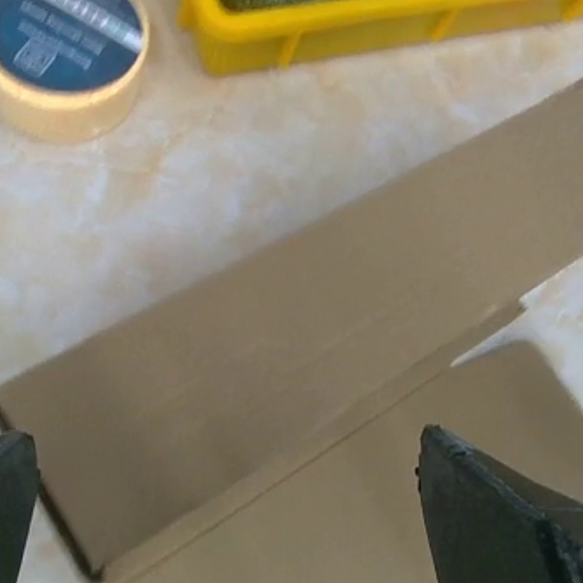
The horizontal direction the box at column 229, row 437 must move in the image to reach the tape roll is left.
To place the yellow tray at column 376, row 18 at the tape roll, the robot would have to move it horizontally to the left in the image.
Vertical direction of the tape roll from the box at column 229, row 437 in the frame: up
The answer for where the box at column 229, row 437 is vertically in the image relative to the yellow tray at column 376, row 18 is down.
